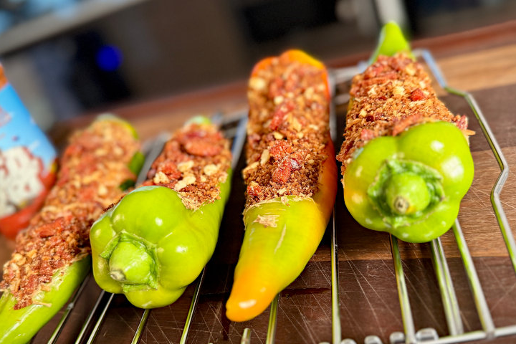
teleop here, will the sliced open pepper located at (x=284, y=179) fit between the pads at 0.86 in open? (yes/no)
Answer: No.
Jaw opening for the pepper stem located at (x=405, y=190) in inches? Leave out the unit.
Answer: 1.2
Camera distance of the green bell-shaped pepper end located at (x=155, y=244) in inches? Leave out the unit.
Answer: 9.8
